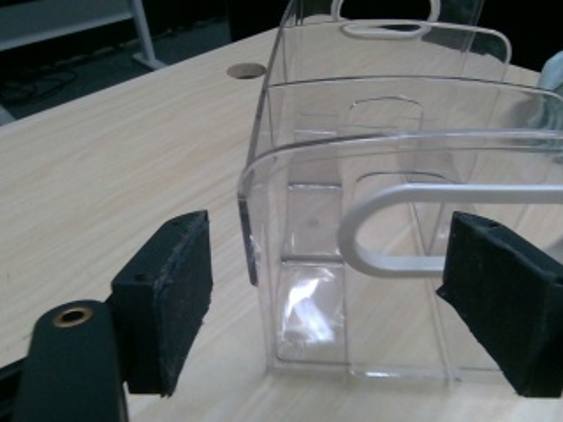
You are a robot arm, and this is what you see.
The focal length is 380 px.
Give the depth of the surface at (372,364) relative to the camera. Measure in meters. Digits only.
0.21
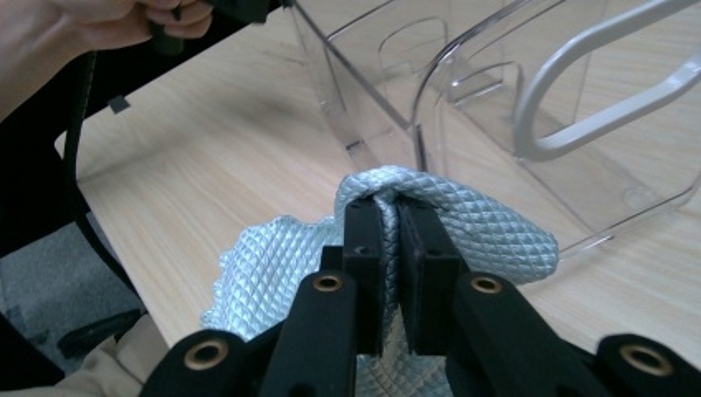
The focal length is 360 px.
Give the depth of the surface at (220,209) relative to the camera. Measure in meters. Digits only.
0.28
